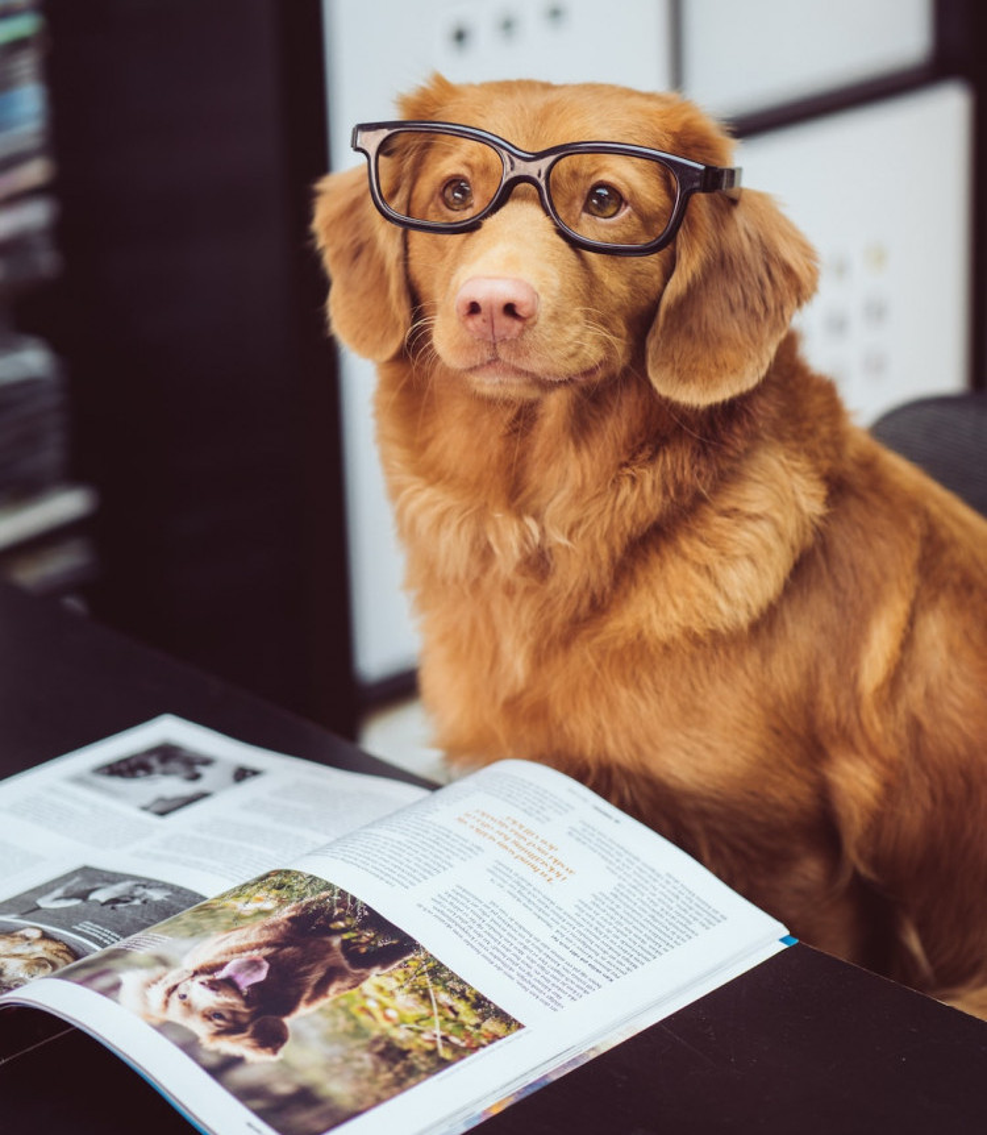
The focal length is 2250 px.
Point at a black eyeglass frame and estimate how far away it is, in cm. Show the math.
Position in the image: (540, 181)
Edge pixels: (353, 146), (737, 196)
Apparent size = √((737 - 353)² + (196 - 146)²) = 387 px
Real size ≈ 13.8 cm
Distance = focal length · real size / apparent size = 2250 · 13.8 / 387 = 80.2 cm
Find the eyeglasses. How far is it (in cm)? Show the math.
Position in the image: (561, 177)
Edge pixels: (353, 148), (737, 195)
Apparent size = √((737 - 353)² + (195 - 148)²) = 387 px
Real size ≈ 14.3 cm
Distance = focal length · real size / apparent size = 2250 · 14.3 / 387 = 83.1 cm
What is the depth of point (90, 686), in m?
0.890
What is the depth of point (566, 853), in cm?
74.2
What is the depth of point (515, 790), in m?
0.773
